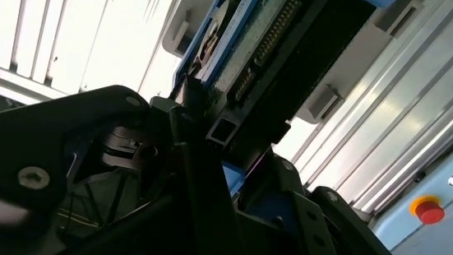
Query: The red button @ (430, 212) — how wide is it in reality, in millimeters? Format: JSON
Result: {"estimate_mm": 29}
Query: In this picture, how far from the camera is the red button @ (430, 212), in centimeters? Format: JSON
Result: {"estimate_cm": 40}
